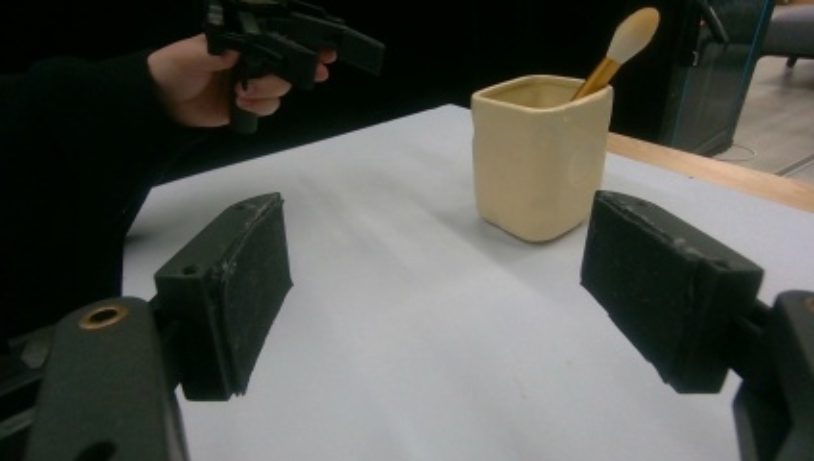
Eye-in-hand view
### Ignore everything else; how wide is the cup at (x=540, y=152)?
10 centimeters.

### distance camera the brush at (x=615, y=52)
29 centimeters.

